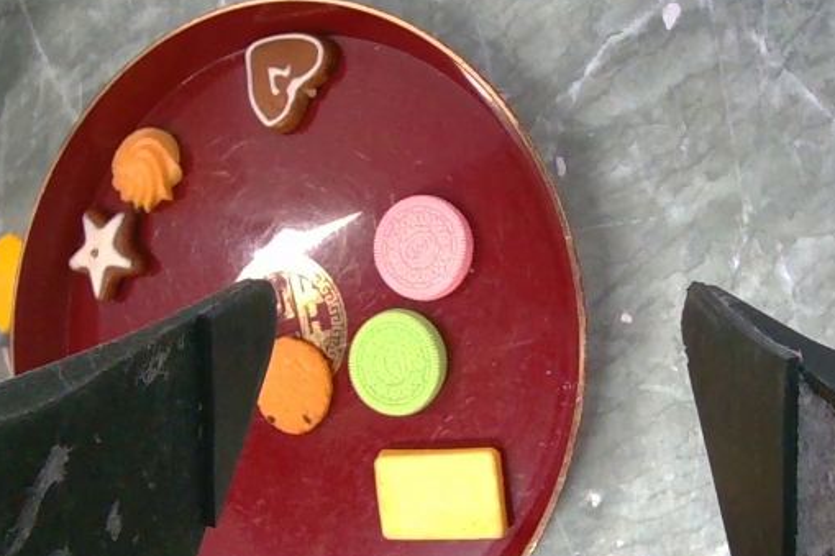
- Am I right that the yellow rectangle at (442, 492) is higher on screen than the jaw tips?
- No.
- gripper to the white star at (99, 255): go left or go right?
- For the white star at (99, 255), it's left.
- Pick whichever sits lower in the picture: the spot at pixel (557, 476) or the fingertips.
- In the picture, the spot at pixel (557, 476) appears lower than the fingertips.
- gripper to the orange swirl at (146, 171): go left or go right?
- For the orange swirl at (146, 171), it's left.
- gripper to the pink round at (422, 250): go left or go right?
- For the pink round at (422, 250), it's left.
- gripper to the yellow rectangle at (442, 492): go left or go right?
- For the yellow rectangle at (442, 492), it's left.
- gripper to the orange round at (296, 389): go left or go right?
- For the orange round at (296, 389), it's left.
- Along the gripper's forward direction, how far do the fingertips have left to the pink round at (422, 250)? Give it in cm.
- That'd be 10.1 cm.
